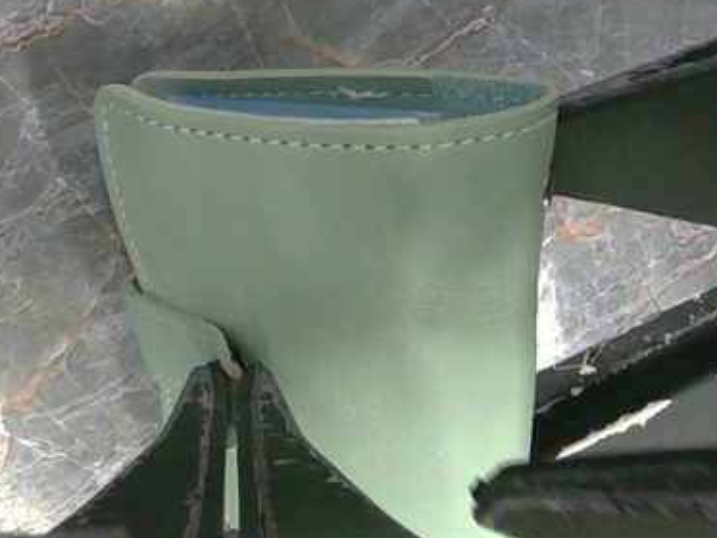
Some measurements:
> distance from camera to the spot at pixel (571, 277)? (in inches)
9.5 inches.
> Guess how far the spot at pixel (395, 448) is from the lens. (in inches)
5.9 inches.
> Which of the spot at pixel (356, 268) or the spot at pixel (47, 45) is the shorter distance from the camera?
The spot at pixel (356, 268).
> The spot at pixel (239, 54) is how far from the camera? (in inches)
6.8 inches.
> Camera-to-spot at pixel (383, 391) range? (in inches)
5.7 inches.
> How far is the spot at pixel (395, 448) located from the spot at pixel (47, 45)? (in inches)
4.0 inches.
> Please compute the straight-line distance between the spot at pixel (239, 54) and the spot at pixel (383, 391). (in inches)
3.1 inches.
